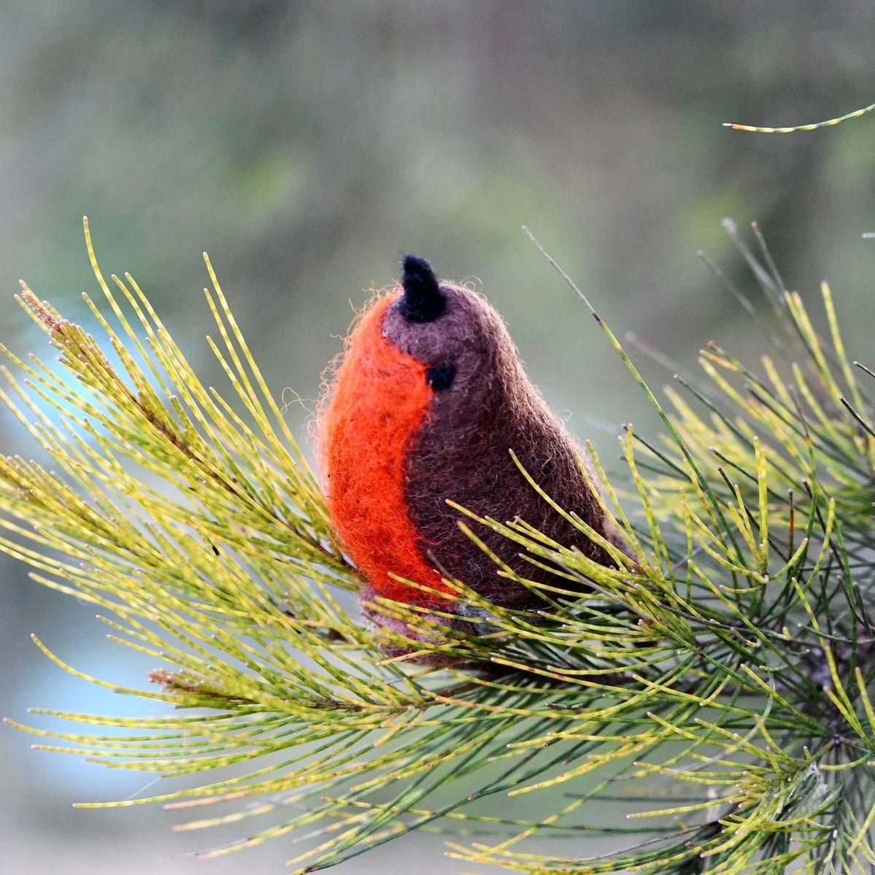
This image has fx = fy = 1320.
**Question:** Range to the felt bird figurine, in mm? A rough figure will do.
**Answer:** 293

**Question:** Planning a pinch grasp on the felt bird figurine: how wide is it, in mm? A rough figure will do.
**Answer:** 55

